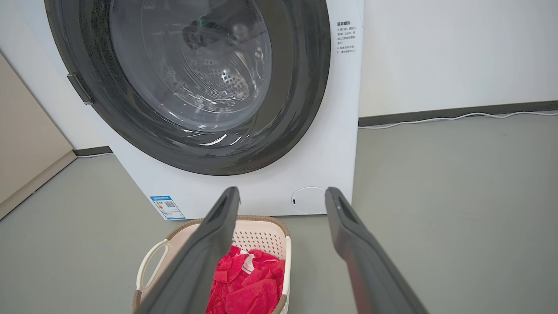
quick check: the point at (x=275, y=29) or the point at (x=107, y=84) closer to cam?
The point at (x=275, y=29)
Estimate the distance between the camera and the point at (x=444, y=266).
40cm
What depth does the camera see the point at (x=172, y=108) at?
45cm
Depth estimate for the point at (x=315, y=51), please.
32cm
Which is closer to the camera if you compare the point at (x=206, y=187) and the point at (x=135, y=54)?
The point at (x=135, y=54)
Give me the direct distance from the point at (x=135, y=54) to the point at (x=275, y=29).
28cm
